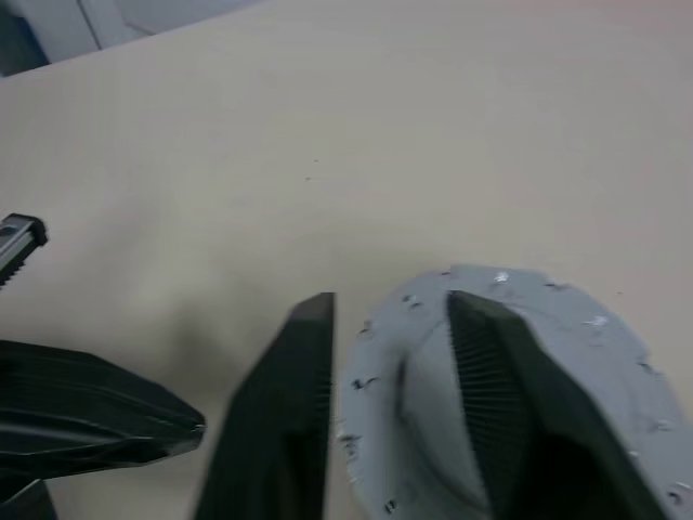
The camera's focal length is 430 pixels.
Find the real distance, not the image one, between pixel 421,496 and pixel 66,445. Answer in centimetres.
8.4
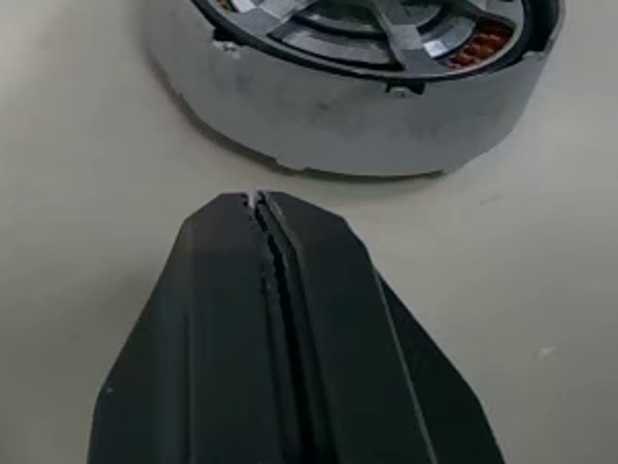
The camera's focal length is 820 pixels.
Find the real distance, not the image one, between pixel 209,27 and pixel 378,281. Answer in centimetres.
10.0
